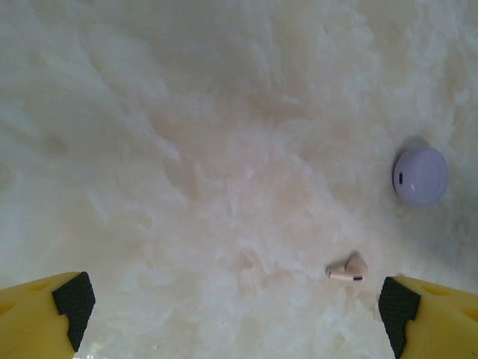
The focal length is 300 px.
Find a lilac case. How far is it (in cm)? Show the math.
Location: (420, 176)
Opposite edges: (404, 201), (435, 149)
Size in the image = sqrt((435 - 404)^2 + (201 - 149)^2) = 61 px
True size: about 4.9 cm
Depth = focal length * true size / size in the image = 300 * 4.9 / 61 = 24.1 cm
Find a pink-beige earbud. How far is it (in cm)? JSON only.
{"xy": [349, 269], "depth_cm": 21.5}
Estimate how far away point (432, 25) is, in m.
0.250
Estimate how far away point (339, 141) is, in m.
0.211
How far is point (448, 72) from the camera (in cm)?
26.3
